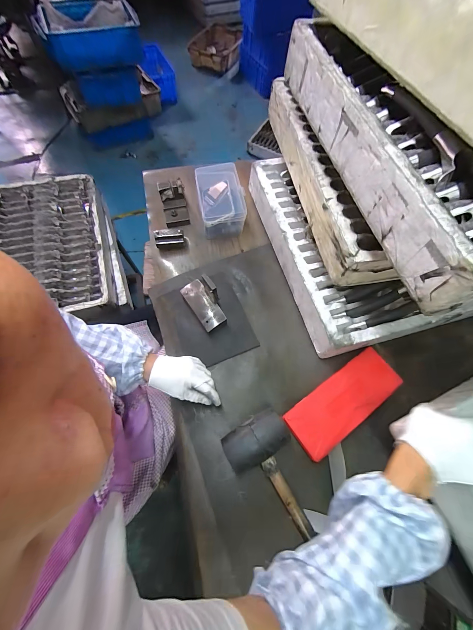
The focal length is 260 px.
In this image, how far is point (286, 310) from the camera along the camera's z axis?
61.2 cm

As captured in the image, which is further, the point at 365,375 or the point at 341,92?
the point at 365,375

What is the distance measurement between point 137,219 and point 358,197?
158.2 centimetres

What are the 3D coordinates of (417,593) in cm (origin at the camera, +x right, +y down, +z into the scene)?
(27.8, 42.9, 39.3)

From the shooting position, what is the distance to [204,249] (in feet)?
2.25

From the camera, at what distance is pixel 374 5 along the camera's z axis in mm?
328

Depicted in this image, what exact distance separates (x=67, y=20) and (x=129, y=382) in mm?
2097

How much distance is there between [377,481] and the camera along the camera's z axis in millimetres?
303

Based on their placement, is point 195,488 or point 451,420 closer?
point 451,420

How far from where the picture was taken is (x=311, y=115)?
452 mm

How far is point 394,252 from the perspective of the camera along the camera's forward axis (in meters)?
0.33

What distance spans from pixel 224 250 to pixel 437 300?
0.51 metres

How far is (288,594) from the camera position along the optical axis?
0.27 meters

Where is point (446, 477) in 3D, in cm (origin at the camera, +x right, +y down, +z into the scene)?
(26.2, 20.3, 31.8)

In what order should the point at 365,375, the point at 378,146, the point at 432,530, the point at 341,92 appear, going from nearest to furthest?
the point at 432,530 < the point at 378,146 < the point at 341,92 < the point at 365,375

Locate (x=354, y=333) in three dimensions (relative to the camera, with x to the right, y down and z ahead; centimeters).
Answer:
(23.4, 3.6, 50.8)

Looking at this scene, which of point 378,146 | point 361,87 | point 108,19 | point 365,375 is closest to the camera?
point 378,146

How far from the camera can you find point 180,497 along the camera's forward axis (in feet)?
1.55

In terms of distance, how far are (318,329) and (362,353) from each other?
12.3cm

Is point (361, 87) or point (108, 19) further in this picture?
point (108, 19)

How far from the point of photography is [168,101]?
211.3 centimetres

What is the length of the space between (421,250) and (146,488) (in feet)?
1.90

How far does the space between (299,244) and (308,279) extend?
9.5 cm
